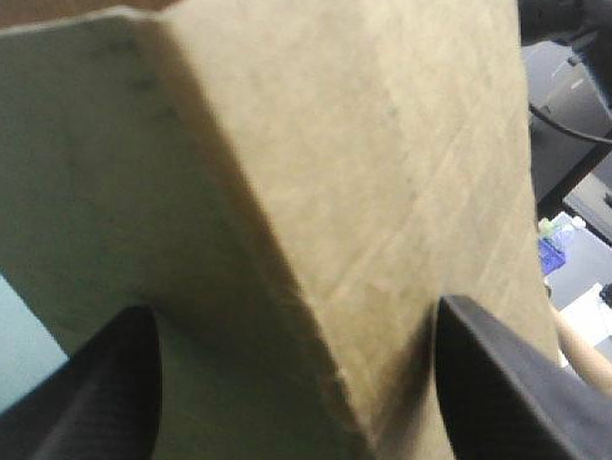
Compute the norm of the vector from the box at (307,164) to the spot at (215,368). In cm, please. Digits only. 5.2
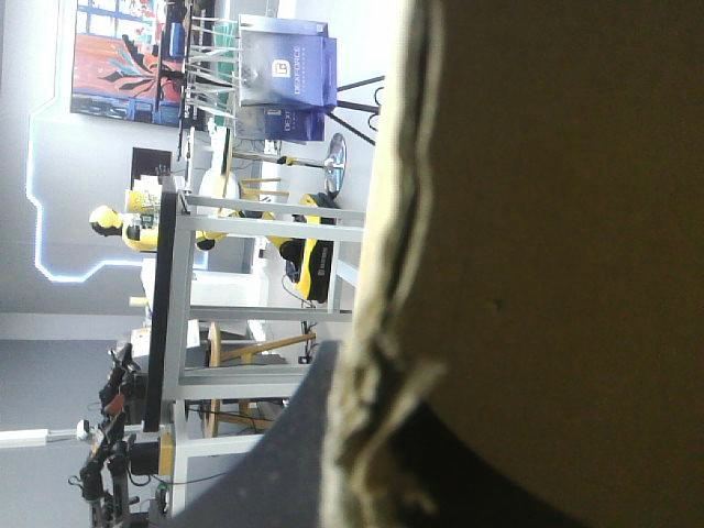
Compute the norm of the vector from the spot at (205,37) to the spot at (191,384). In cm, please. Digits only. 176.2
